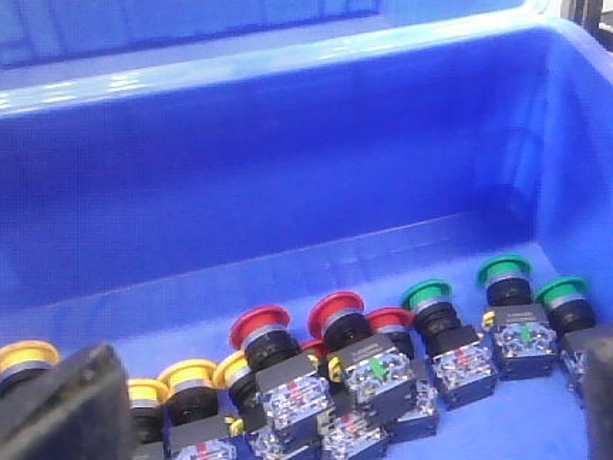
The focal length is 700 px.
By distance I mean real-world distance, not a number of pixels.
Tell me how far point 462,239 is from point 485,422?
15.1cm

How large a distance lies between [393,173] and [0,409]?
1.389ft

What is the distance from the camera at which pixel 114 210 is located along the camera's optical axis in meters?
0.45

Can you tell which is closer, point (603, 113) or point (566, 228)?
point (603, 113)

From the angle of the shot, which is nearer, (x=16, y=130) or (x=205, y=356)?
(x=16, y=130)

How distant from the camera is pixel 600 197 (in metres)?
0.42

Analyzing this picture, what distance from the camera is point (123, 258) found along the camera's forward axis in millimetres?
479

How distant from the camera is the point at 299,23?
2.436ft

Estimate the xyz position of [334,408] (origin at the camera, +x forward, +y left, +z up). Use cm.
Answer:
(38.7, -1.6, -9.8)

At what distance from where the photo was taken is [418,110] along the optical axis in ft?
1.49

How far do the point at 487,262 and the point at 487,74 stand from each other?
12.4cm

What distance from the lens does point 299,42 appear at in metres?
0.72

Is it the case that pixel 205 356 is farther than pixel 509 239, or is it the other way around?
pixel 509 239

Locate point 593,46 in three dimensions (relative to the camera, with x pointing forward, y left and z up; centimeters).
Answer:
(41.2, -17.3, 11.1)

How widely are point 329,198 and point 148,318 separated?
0.15m

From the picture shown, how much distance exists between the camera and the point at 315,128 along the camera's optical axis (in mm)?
443

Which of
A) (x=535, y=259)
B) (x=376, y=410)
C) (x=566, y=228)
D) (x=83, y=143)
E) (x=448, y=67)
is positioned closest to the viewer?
(x=376, y=410)

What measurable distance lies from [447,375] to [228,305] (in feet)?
0.53

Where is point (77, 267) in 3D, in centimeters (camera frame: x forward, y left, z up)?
(47.4, 15.0, -2.4)

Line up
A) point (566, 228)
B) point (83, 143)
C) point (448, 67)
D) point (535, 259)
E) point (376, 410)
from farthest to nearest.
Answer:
point (535, 259) → point (566, 228) → point (448, 67) → point (83, 143) → point (376, 410)

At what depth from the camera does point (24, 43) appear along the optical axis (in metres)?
0.69

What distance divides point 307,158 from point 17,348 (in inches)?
8.00

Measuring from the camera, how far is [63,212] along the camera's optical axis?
1.445 feet
